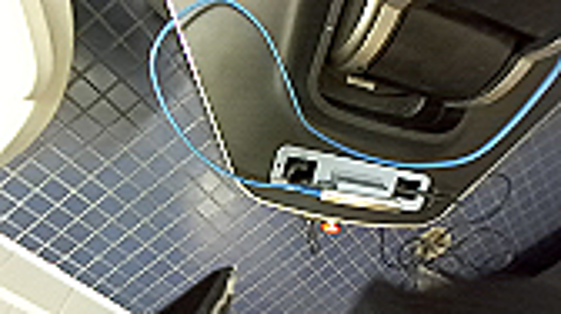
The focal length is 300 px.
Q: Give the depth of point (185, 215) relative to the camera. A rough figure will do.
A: Approx. 0.76 metres.
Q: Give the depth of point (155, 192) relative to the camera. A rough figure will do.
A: Approx. 0.72 metres.
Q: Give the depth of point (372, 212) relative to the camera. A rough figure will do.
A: Approx. 0.41 metres.
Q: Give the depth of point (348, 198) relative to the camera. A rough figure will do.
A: Approx. 0.37 metres.
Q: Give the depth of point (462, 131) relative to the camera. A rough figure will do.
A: Approx. 0.41 metres.
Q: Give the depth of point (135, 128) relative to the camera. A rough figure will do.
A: Approx. 0.66 metres.
